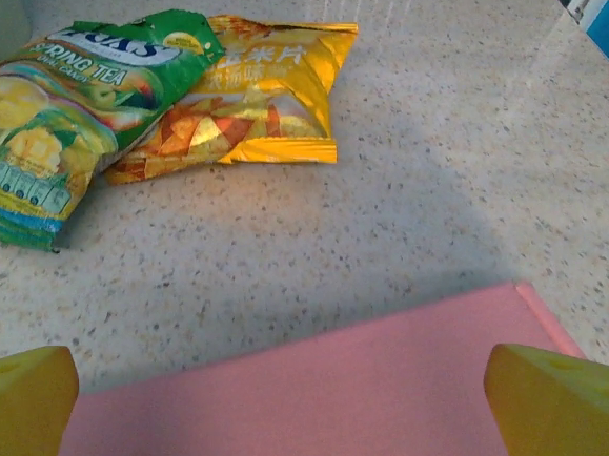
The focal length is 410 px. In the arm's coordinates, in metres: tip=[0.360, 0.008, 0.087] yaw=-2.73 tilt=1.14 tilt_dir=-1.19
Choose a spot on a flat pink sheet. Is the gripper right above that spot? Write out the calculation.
Flat pink sheet: at (357, 380)
Spot straight below the gripper: (270, 419)
Gap right in the image ≈ 0.029 m
Gap up in the image ≈ 0.012 m
Image right, in the arm's axes = (cos(yaw), sin(yaw)) = (cos(-2.73), sin(-2.73)) = (-0.916, -0.400)
Image up, in the arm's axes = (-sin(yaw), cos(yaw)) = (0.400, -0.916)
Move = gap right * image right + gap up * image up = 0.029 * (-0.916, -0.400) + 0.012 * (0.400, -0.916) = (-0.022, -0.023) m
Target = tip + move = (0.360, 0.008) + (-0.022, -0.023) = (0.338, -0.015) m
Distance to move = sqrt((-0.022)^2 + (-0.023)^2) = 0.032 m
Lined up (within 0.02 m)? 0.032 >= 0.02, so no
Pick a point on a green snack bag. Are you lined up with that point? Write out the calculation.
Green snack bag: at (53, 117)
Spot straight below the gripper: (270, 419)
Gap right in the image ≈ -0.104 m
Gap up in the image ≈ 0.129 m
Image right, in the arm's axes = (cos(yaw), sin(yaw)) = (cos(-2.73), sin(-2.73)) = (-0.916, -0.400)
Image up, in the arm's axes = (-sin(yaw), cos(yaw)) = (0.400, -0.916)
Move = gap right * image right + gap up * image up = -0.104 * (-0.916, -0.400) + 0.129 * (0.400, -0.916) = (0.147, -0.077) m
Target = tip + move = (0.360, 0.008) + (0.147, -0.077) = (0.507, -0.069) m
Distance to move = sqrt(0.147^2 + (-0.077)^2) = 0.166 m
Lined up (within 0.02 m)? 0.166 >= 0.02, so no
